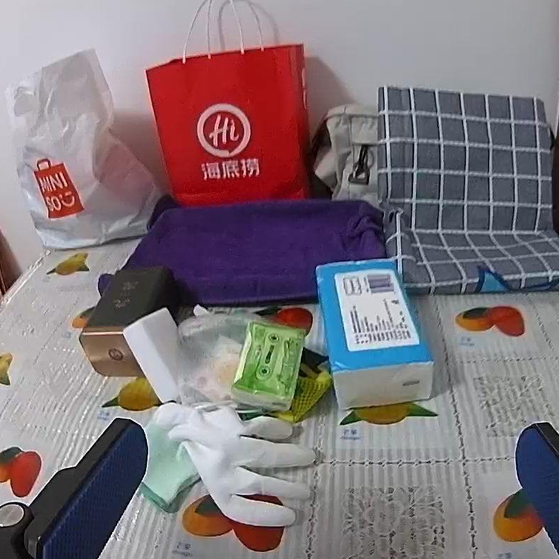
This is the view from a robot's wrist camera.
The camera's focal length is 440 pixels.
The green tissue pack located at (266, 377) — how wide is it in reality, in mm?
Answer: I'd put it at 52 mm.
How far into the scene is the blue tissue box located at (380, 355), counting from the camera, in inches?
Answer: Roughly 14.5 in from the viewpoint.
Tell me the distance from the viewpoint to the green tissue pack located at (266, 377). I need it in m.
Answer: About 0.357 m from the camera.
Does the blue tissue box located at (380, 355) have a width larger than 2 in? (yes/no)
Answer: Yes.
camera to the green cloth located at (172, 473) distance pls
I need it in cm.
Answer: 33.8 cm or so.
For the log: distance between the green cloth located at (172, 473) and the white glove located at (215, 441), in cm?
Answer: Approximately 6.4 cm.
